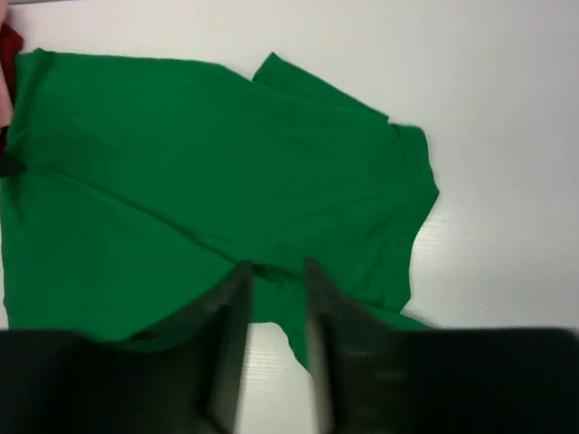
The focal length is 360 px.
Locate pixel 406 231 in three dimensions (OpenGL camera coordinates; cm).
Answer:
(13.3, -1.4, -41.2)

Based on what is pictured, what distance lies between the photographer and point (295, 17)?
457mm

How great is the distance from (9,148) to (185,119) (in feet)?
0.851

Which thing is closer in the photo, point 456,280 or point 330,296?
point 330,296

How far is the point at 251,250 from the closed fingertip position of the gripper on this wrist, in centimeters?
28.9

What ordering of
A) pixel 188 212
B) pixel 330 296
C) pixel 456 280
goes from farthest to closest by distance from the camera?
1. pixel 188 212
2. pixel 456 280
3. pixel 330 296

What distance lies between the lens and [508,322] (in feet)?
1.286

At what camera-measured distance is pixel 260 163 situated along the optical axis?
446 mm

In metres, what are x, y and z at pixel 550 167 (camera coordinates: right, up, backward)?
(0.292, 0.059, -0.399)

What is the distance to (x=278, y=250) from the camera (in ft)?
1.404

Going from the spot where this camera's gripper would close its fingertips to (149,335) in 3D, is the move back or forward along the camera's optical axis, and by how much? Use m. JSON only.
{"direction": "back", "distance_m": 0.076}

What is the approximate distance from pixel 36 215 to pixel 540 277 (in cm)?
63.9

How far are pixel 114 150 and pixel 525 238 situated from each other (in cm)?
51.9

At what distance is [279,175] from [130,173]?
0.200m

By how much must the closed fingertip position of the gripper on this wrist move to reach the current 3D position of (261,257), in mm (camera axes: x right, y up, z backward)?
(-31, -26, -282)

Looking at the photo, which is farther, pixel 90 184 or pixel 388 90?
pixel 90 184

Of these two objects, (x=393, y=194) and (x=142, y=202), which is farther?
(x=142, y=202)

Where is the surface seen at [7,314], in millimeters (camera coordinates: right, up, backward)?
(-388, -130, -484)

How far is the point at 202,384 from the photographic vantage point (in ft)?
0.210

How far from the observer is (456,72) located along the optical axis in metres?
0.422

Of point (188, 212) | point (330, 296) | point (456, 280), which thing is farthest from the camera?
point (188, 212)

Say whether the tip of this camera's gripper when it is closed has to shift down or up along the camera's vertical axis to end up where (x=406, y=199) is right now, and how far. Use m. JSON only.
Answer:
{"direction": "up", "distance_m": 0.043}

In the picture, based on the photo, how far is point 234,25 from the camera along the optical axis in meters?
0.469

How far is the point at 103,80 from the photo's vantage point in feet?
1.597

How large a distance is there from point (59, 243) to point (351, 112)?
1.387 ft

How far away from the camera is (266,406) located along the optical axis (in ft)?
1.392

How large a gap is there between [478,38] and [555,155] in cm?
16.4
